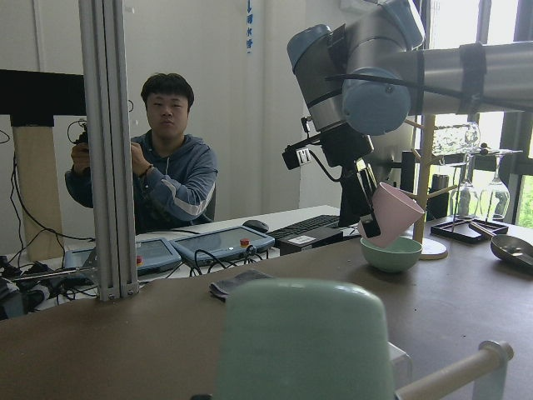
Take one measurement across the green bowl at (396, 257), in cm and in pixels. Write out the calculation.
True span ≈ 11.6 cm
Opposite edges: (363, 255), (420, 254)
Span in the image = √((420 - 363)² + (255 - 254)²) = 57 px
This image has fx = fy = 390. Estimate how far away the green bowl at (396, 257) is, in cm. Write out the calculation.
Distance from the camera = focal length × true span / span in the image = 390 × 11.6 / 57 = 79.4 cm
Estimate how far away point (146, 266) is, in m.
1.054
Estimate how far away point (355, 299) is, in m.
0.099
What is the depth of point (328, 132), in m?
0.590
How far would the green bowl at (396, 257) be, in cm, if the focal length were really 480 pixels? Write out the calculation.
Distance from the camera = focal length × true span / span in the image = 480 × 11.6 / 57 = 97.7 cm
